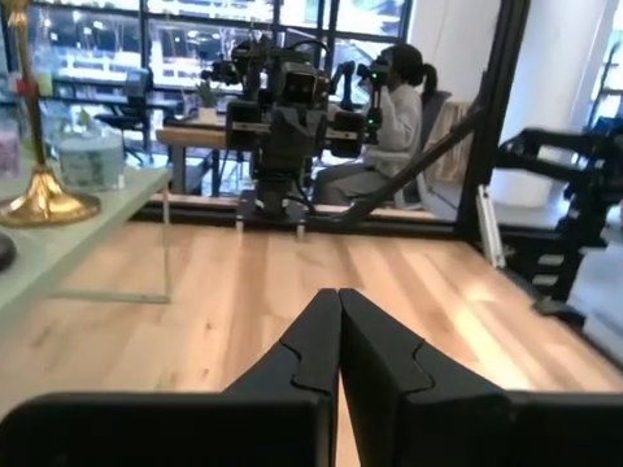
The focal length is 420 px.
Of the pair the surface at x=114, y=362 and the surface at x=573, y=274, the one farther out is the surface at x=573, y=274.
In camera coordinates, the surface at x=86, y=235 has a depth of 26.1 cm.
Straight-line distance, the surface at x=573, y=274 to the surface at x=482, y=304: 39.9 cm.
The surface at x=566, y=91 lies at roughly 380.7 cm from the camera.
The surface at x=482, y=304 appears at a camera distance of 58.0 cm.
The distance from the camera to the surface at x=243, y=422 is 3.5 cm.
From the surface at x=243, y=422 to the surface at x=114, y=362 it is 41.2 cm.
